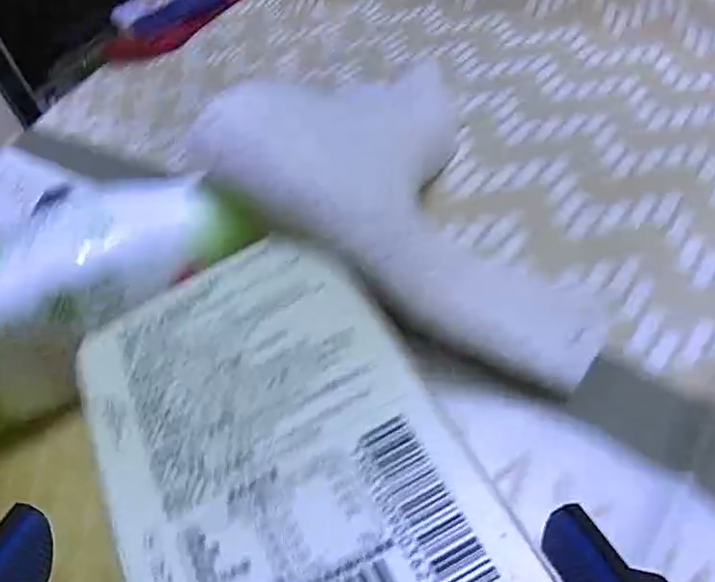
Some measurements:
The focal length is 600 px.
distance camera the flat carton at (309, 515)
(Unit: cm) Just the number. 10.6
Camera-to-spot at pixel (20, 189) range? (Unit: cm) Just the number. 30.4
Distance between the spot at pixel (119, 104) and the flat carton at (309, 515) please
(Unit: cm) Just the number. 31.2
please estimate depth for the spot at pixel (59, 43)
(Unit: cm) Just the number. 129.9
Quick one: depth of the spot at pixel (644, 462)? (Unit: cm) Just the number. 12.7
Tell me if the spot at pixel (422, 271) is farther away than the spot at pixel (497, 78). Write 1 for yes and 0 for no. 0
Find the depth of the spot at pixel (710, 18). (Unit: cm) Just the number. 22.9
